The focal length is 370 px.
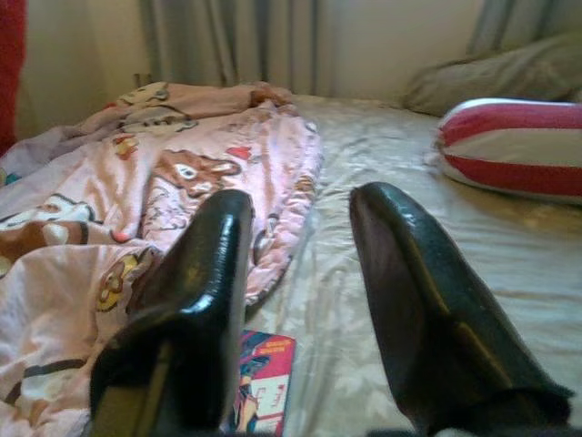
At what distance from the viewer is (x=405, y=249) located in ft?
0.22

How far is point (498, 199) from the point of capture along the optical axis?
0.84 meters

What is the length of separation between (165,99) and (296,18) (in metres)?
0.61

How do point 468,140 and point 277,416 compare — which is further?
point 468,140

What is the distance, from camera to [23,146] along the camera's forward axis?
2.679ft

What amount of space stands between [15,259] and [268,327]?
1.172 feet

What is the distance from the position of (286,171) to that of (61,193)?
0.46m

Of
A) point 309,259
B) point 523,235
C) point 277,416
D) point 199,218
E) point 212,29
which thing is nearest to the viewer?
point 199,218

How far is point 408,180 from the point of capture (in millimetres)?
899

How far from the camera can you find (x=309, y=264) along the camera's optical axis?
2.016ft

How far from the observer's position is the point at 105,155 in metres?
0.87

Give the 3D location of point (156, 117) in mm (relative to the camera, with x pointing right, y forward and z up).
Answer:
(-405, 1097, 297)

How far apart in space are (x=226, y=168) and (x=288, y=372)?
1.772ft

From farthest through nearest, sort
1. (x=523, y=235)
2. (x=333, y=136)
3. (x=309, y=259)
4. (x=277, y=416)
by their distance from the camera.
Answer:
(x=333, y=136) > (x=523, y=235) > (x=309, y=259) > (x=277, y=416)

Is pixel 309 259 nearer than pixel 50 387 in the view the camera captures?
No

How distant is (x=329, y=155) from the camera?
1.01 m

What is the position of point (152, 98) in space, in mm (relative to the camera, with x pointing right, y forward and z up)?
(-470, 1231, 398)

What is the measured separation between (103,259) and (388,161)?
0.75 metres

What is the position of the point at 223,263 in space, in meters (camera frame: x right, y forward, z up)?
(-0.012, 0.066, -0.008)

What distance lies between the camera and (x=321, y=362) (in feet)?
1.48

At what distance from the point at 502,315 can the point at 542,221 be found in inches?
33.89

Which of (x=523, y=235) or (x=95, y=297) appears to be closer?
(x=95, y=297)

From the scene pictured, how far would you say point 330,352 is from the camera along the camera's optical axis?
46.6 centimetres
